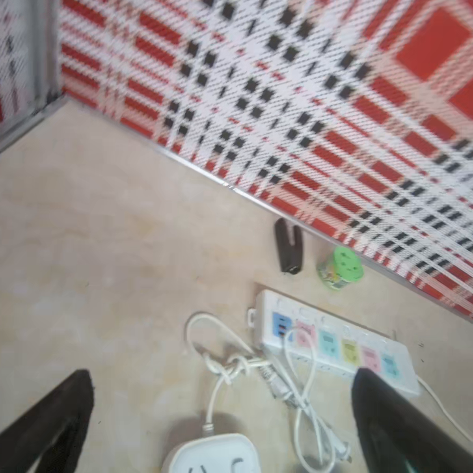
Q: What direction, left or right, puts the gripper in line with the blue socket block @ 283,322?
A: right
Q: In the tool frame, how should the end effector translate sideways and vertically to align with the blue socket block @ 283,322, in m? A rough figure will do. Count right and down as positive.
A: [0.09, 0.20]
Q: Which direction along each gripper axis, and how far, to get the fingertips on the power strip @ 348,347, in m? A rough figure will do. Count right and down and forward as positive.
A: [0.20, 0.25, 0.24]
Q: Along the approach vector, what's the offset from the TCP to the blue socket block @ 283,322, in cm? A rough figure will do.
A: 23
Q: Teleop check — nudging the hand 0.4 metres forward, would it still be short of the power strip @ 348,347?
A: no
